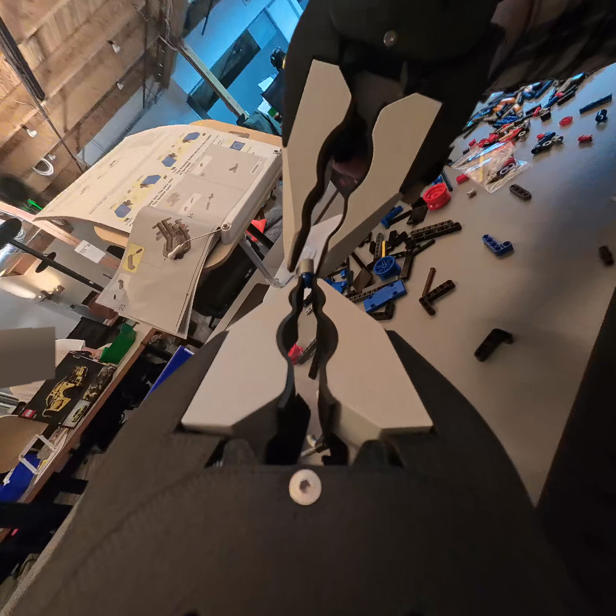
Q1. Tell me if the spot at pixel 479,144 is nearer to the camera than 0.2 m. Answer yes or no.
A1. No.

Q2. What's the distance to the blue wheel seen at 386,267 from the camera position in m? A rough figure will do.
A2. About 0.34 m.

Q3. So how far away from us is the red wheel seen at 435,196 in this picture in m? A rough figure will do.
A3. About 0.36 m.

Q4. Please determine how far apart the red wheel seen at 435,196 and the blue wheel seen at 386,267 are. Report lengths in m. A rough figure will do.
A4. About 0.12 m.

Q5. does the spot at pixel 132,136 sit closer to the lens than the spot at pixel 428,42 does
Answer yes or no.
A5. No.

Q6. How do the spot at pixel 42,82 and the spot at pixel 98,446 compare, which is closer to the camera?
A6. The spot at pixel 98,446.

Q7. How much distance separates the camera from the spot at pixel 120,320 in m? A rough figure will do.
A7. About 3.42 m.

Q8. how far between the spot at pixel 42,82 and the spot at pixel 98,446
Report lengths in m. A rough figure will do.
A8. About 5.38 m.

